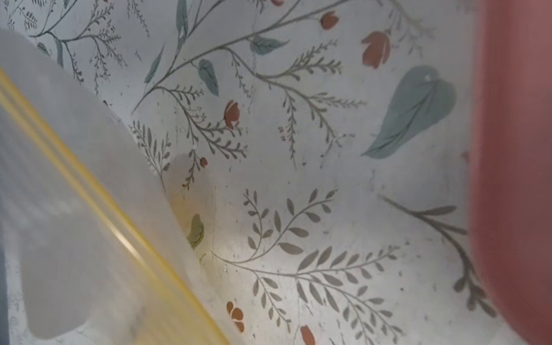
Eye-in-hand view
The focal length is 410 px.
1. Find out if pixel 511,219 is farther than 10 inches from the camera
Nope.
2. Find out if pixel 432,312 is farther than 2 inches from the camera
Yep.
3. Find out if pixel 462,191 is farther than 7 inches from the camera
Nope.
4. Find out if pixel 192,85 is farther than 12 inches from the camera
Nope.
5. Find out if pixel 326,295 is farther than 13 inches from the camera
Nope.
6. Find out if pixel 318,38 is farther than 3 inches from the camera
Yep.
